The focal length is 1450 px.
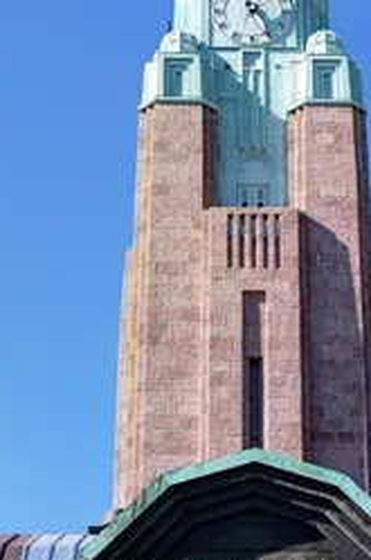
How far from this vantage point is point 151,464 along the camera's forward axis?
1487 inches

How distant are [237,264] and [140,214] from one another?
3.55 metres

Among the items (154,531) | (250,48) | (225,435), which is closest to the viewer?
(154,531)

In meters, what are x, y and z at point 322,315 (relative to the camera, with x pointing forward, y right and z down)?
(40.30, 3.82, 1.00)

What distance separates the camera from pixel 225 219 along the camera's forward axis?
135 ft

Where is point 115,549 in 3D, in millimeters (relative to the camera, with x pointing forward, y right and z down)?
(24768, -1200, 4628)

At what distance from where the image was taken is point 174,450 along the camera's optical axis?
3803 centimetres

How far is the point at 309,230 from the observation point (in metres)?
41.3

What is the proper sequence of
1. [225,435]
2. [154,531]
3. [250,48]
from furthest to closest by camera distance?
1. [250,48]
2. [225,435]
3. [154,531]

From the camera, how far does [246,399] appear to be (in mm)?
38594

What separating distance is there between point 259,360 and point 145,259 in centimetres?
443

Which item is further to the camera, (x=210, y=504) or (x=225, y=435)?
(x=225, y=435)

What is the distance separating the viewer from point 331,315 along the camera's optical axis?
4032 cm

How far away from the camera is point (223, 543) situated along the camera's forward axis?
25.2 meters

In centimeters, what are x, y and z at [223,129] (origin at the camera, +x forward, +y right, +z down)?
(4359, 115, -448)

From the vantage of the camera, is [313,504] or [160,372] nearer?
[313,504]

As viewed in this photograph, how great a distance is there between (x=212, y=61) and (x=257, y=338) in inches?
384

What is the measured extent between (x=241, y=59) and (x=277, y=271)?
801cm

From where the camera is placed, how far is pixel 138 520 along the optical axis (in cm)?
2488

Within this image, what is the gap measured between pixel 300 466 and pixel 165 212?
16888 millimetres

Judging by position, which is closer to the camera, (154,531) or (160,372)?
(154,531)

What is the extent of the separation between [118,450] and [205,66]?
39.8 ft

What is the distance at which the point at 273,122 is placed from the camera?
43642 mm
